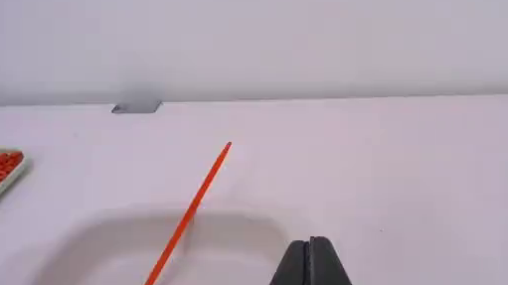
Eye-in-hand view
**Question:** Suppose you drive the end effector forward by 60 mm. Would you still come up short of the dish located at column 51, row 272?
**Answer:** yes

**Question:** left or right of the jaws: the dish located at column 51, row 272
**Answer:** left

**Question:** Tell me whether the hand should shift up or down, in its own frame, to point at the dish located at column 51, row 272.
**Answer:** down

